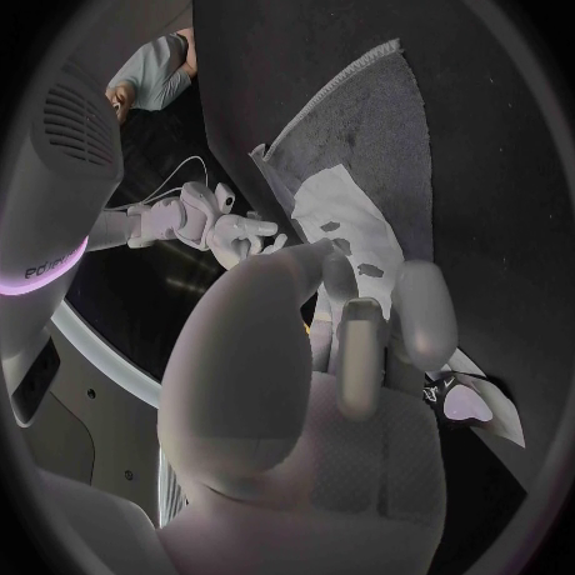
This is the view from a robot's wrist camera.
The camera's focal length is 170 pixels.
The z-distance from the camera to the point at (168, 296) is 109.2 cm.
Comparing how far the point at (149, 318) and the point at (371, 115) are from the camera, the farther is the point at (149, 318).
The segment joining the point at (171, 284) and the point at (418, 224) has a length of 137.0 cm.
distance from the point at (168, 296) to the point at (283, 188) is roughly 122.9 cm
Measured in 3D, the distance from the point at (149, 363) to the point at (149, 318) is 37.8 cm.
